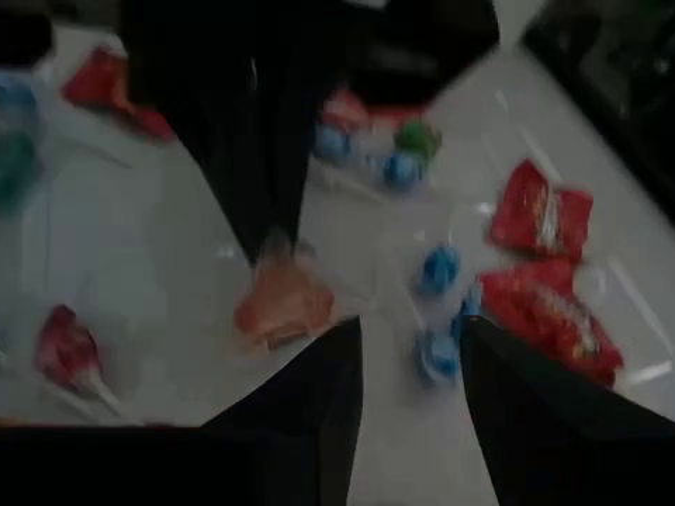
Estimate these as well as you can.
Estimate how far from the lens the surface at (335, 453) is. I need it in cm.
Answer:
Roughly 7.2cm.
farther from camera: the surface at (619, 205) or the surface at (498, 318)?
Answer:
The surface at (619, 205).
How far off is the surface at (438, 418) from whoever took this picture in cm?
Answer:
21.6cm from the camera.
